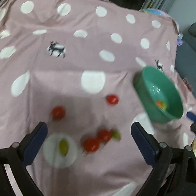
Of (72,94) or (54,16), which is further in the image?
(54,16)

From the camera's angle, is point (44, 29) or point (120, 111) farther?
point (44, 29)

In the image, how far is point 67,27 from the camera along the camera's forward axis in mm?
416

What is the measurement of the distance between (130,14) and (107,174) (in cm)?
76.2

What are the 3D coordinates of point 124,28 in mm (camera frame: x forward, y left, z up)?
(501, -163, 402)

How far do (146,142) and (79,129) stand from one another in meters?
0.159

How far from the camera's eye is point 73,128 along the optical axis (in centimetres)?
20.7

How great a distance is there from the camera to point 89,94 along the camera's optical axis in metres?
0.266

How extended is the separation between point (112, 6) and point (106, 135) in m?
0.650

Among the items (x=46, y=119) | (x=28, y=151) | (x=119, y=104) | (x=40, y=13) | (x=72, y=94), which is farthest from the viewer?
(x=40, y=13)

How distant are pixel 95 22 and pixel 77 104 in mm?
460

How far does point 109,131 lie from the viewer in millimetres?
210

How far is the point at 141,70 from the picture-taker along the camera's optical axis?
1.434ft

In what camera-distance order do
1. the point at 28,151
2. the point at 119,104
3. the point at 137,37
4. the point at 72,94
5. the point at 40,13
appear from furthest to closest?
the point at 137,37 → the point at 40,13 → the point at 119,104 → the point at 72,94 → the point at 28,151

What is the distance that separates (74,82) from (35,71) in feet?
0.338

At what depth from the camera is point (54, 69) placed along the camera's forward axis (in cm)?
24.1

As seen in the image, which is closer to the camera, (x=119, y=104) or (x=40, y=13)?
(x=119, y=104)

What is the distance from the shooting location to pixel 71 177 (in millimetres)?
145

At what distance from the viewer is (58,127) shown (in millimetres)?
195

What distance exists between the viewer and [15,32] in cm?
28.1

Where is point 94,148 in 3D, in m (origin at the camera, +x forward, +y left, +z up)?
(0.178, 0.005, -0.093)

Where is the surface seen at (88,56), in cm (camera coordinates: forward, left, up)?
(35.5, 3.2, 15.1)

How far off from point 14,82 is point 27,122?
0.411ft
